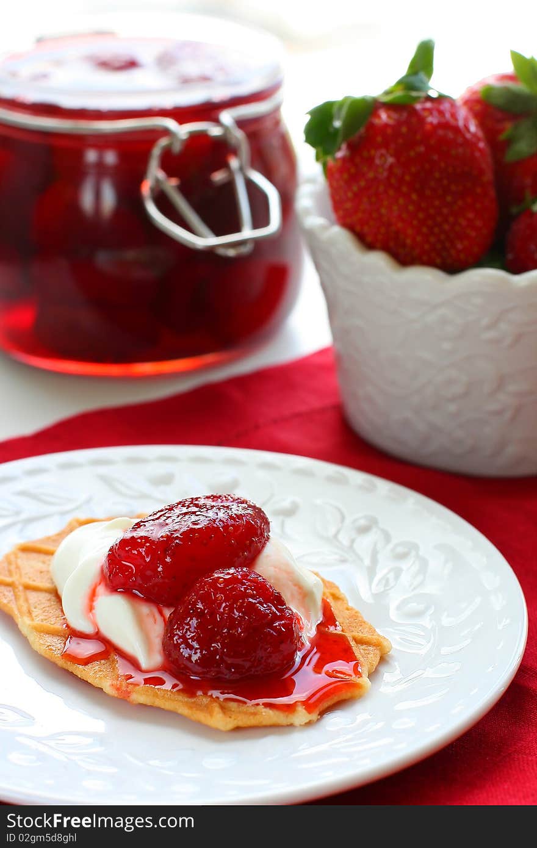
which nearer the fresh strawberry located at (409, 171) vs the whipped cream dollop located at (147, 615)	The whipped cream dollop.
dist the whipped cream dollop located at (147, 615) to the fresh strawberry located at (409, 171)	121 mm.
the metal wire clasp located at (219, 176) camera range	405 mm.
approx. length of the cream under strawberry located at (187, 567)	51 mm.
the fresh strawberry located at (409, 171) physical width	38 mm.
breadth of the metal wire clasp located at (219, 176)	34 mm.
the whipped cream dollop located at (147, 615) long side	50 mm.
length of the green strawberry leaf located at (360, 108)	33 mm.
